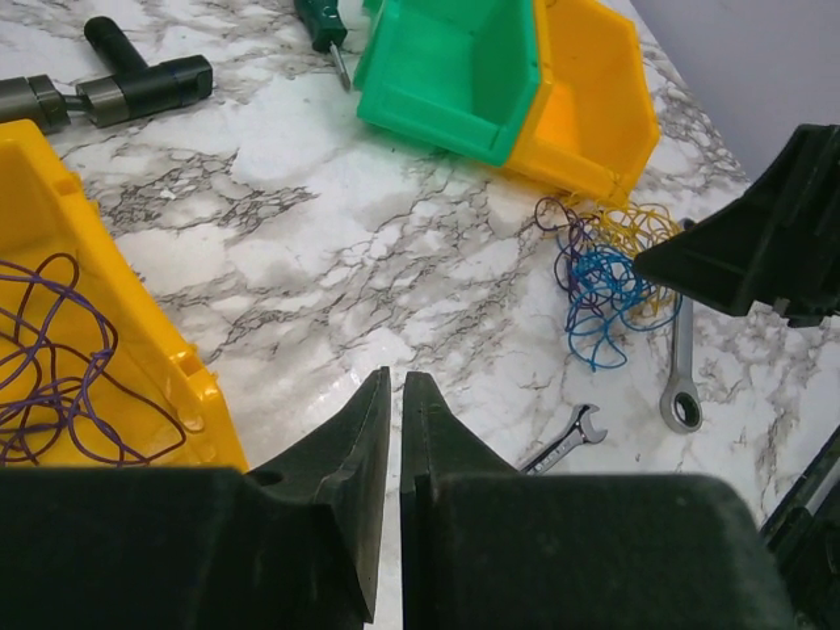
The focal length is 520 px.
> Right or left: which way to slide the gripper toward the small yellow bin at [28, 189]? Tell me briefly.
In this image, the small yellow bin at [28, 189] sits on the gripper's left.
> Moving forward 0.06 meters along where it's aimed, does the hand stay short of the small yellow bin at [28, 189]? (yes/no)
Yes.
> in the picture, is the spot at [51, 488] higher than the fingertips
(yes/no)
No.
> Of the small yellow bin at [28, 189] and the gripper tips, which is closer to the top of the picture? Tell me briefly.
The small yellow bin at [28, 189] is nearer the top of the picture than the gripper tips.
